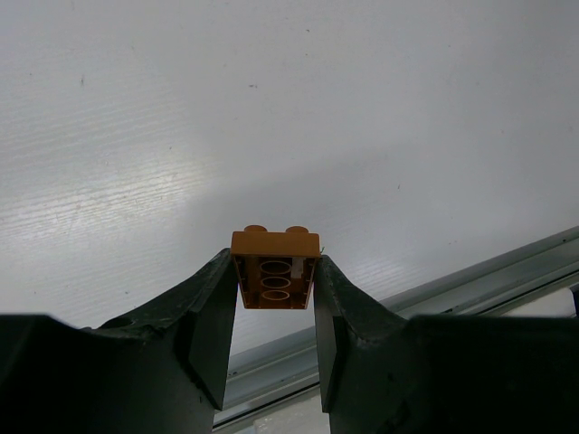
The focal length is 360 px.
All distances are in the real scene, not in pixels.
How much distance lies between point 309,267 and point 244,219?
0.199 m

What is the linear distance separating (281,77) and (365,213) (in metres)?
0.156

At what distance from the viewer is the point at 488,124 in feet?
1.290

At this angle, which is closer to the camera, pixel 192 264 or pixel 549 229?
pixel 192 264

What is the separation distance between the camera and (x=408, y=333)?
0.039 m

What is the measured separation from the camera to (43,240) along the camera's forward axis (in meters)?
0.291

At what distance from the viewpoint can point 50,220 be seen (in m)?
0.292

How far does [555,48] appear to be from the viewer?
0.410m

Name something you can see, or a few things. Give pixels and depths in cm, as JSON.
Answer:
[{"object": "small orange studded lego", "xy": [274, 268], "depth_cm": 14.3}]

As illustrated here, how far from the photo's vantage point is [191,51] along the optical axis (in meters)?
0.312

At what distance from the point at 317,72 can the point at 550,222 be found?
0.332 m

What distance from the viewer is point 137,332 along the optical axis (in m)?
0.062

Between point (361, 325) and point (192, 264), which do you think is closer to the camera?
point (361, 325)

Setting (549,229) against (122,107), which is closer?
(122,107)

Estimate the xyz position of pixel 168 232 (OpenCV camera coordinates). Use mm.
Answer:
(-107, 11, 316)

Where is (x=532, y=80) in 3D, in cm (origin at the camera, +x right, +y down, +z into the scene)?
(28.0, -16.1, 40.5)

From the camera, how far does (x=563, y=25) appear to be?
412 millimetres

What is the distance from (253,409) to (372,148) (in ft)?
0.947
